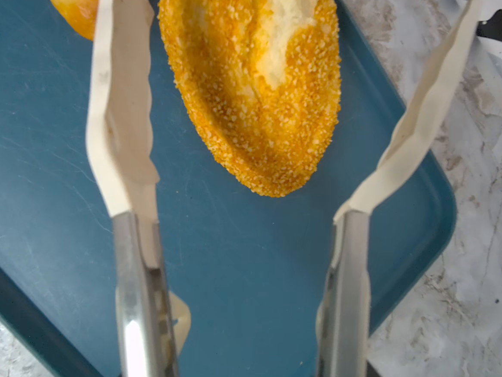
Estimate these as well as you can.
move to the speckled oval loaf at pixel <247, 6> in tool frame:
0.2 centimeters right / 9.7 centimeters up / 8.6 centimeters forward
